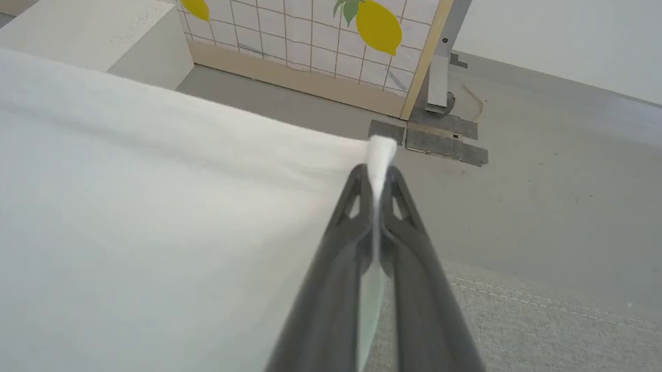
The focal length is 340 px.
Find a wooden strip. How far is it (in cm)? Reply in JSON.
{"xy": [227, 60], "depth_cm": 70.9}
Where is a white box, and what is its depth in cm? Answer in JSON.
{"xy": [101, 29], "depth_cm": 56.4}
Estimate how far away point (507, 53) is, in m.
0.741
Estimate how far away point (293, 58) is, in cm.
66.1
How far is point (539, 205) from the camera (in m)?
0.645
